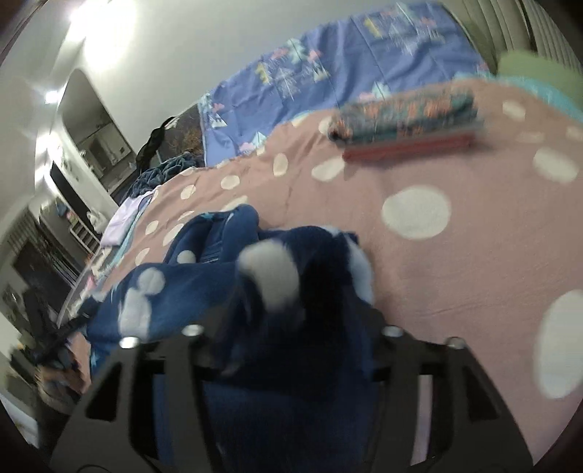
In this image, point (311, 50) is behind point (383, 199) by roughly 552 mm.
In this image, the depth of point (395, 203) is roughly 199 mm.
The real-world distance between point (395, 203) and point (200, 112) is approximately 1249 mm.
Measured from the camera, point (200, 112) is 1070 mm away.
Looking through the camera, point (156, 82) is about 1107 mm away.
